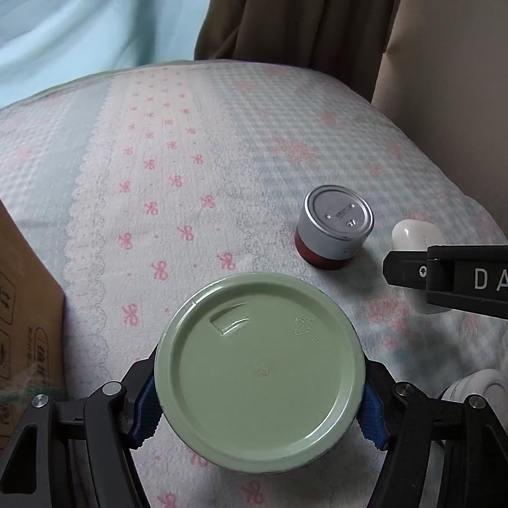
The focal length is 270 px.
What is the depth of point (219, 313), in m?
0.09
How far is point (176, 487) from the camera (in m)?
0.10
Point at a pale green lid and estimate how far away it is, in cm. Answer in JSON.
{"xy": [260, 367], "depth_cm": 7.8}
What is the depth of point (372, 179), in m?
0.27
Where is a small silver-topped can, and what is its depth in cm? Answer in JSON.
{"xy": [335, 223], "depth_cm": 17.5}
